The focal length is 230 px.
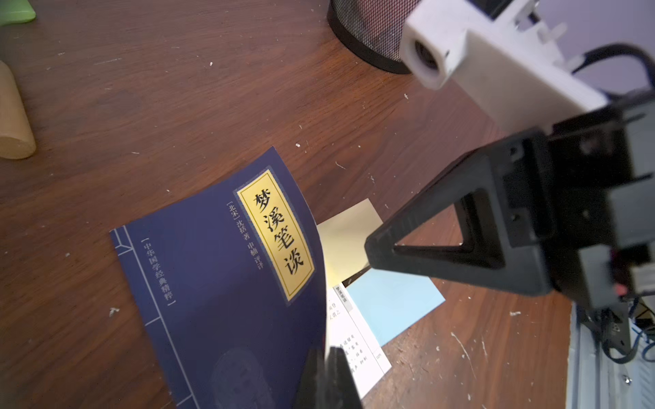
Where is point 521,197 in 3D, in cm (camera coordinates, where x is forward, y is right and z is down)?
(10.2, 8.6, -0.9)

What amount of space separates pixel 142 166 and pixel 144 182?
0.047 ft

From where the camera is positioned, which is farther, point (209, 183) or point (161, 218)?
point (209, 183)

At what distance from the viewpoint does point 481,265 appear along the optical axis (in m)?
0.11

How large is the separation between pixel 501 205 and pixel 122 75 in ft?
1.03

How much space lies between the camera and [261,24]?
31.4 centimetres

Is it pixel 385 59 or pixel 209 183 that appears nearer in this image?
pixel 209 183

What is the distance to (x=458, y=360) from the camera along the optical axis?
211mm

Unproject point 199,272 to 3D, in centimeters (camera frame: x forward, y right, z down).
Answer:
(16.9, -9.5, 3.7)

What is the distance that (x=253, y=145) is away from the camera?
0.23 m

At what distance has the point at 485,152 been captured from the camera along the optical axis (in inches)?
4.02

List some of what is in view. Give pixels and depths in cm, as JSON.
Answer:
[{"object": "blue note", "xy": [393, 305], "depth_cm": 21.0}]

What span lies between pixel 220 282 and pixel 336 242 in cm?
10.1

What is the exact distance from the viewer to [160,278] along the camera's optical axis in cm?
16.0

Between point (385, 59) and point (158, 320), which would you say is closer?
point (158, 320)

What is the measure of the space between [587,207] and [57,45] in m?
0.39

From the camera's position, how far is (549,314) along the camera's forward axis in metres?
0.28

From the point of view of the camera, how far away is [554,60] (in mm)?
100
